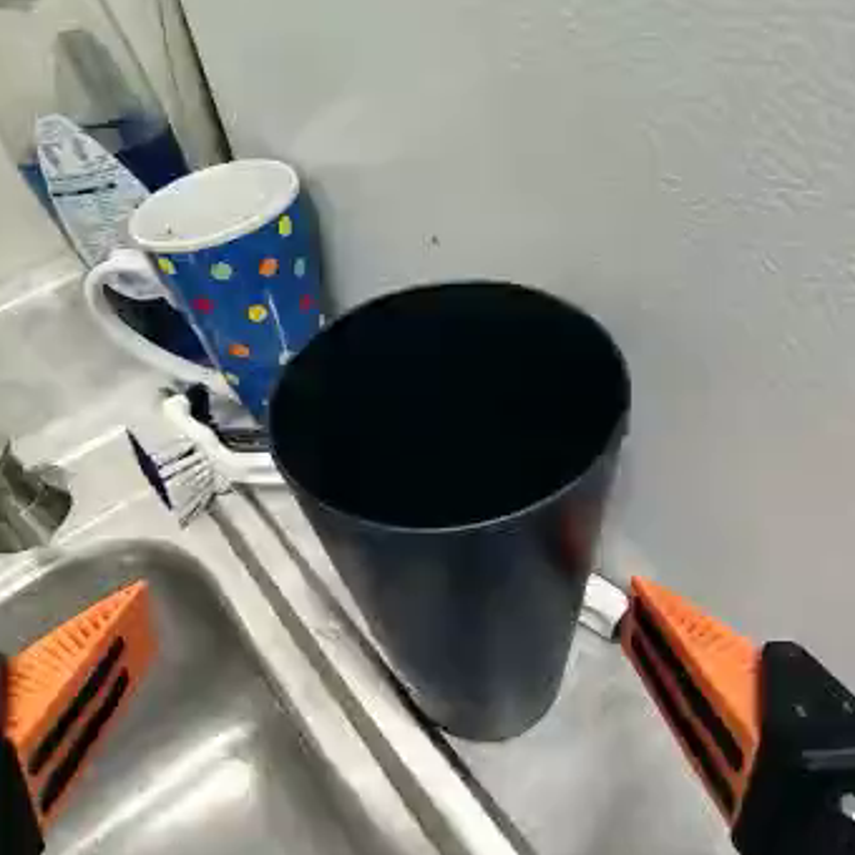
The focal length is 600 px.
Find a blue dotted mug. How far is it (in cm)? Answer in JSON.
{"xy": [222, 235], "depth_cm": 27.4}
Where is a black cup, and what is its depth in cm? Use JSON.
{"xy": [451, 421], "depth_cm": 20.1}
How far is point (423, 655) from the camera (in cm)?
17.8
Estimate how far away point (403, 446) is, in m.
0.203
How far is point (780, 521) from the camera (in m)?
0.168
